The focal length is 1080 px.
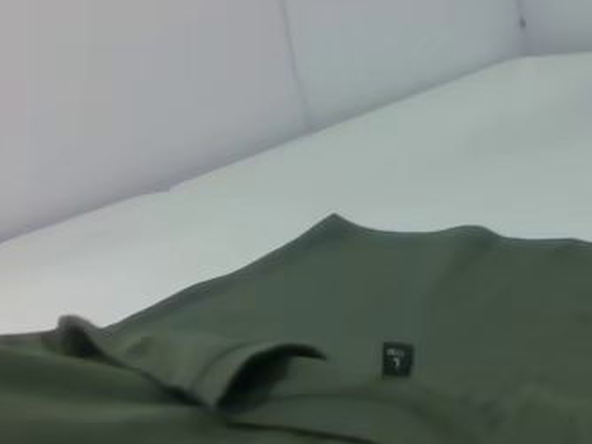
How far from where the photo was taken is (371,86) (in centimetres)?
127.4

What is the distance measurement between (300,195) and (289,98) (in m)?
0.292

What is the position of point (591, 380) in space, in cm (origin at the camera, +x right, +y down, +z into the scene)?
(12.7, 6.8, 45.5)

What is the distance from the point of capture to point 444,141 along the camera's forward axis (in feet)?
3.353

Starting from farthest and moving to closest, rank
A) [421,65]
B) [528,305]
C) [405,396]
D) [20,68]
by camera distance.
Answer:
[421,65], [20,68], [528,305], [405,396]

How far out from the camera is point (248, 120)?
1.166 metres

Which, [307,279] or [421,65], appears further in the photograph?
[421,65]

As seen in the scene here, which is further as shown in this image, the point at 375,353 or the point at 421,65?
the point at 421,65

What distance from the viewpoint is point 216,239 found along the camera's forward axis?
84.5cm

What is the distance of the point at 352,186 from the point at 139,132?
0.261m

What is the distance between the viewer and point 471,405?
17.78 inches

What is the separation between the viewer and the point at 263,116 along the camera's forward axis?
46.37 inches

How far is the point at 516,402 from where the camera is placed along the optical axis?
1.467 feet

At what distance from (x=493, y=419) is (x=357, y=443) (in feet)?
0.191

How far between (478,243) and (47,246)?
0.414m

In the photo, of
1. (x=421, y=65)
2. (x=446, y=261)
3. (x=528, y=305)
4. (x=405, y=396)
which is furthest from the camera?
(x=421, y=65)

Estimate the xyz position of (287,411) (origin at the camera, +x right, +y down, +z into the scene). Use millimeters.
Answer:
(-4, 85, 484)

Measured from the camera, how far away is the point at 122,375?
1.754 feet

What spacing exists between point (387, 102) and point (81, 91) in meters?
0.395

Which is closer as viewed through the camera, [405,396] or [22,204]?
[405,396]

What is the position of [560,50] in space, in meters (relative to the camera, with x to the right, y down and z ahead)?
(0.343, -0.223, 1.392)

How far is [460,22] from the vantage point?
135.6cm

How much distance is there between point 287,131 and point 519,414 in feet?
2.603
